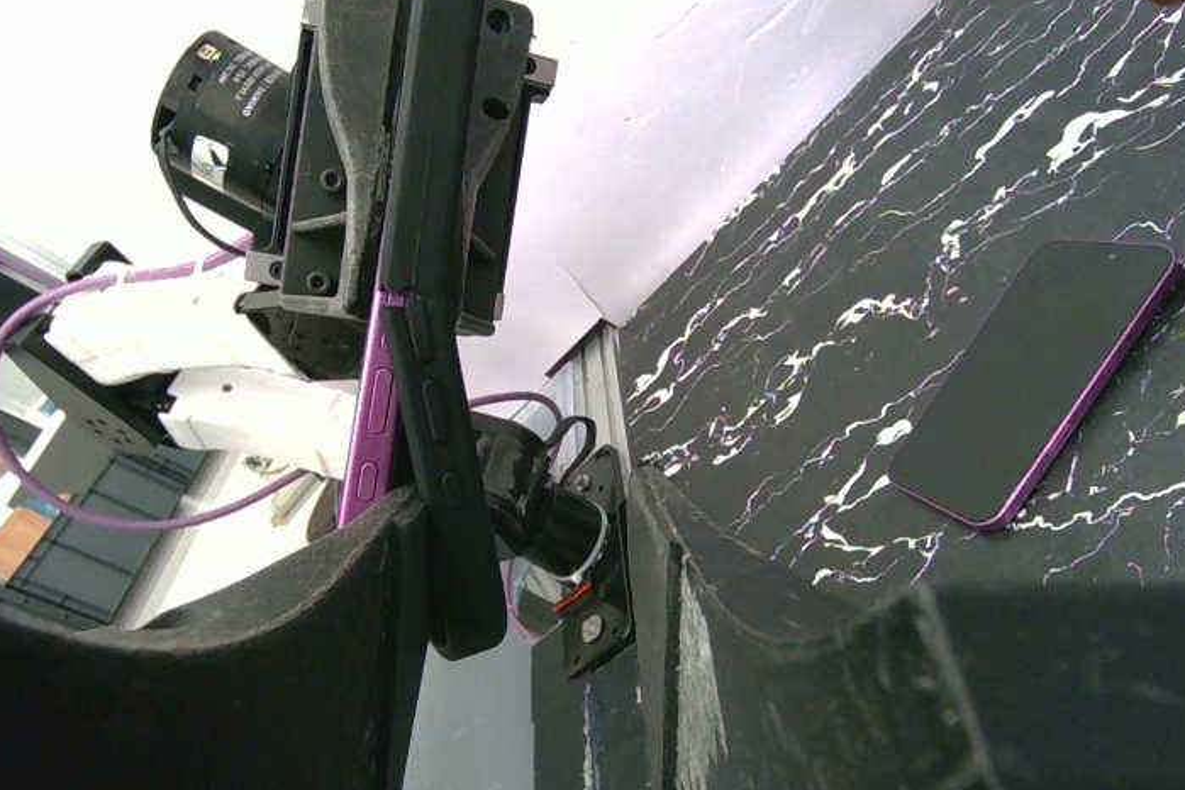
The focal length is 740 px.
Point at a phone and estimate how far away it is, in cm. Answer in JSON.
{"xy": [1085, 294], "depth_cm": 33.1}
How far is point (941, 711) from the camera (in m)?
0.033
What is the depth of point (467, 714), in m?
0.597
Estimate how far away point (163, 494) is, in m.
2.407
